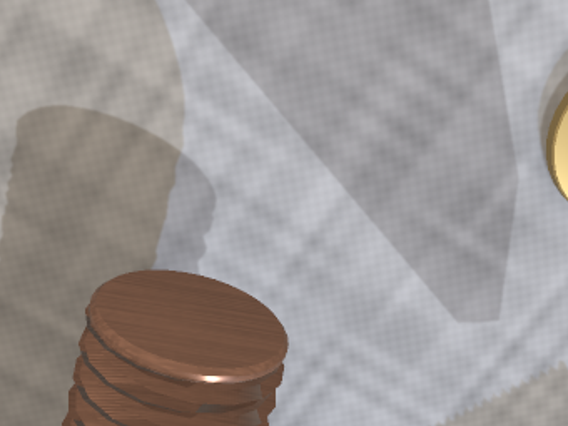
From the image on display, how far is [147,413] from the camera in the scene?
0.297ft

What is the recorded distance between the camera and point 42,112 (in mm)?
102

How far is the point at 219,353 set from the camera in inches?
3.56

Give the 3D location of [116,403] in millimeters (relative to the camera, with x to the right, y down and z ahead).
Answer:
(-15, 17, 92)

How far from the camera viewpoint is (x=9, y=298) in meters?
0.11

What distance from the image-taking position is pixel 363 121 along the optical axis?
4.22 inches

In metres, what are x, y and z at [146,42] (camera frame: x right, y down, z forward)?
(-0.014, -0.017, 0.100)

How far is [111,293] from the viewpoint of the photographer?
0.10 meters

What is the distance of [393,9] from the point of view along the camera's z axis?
0.10 metres

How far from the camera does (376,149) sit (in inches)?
4.28

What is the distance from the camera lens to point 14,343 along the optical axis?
0.366 ft
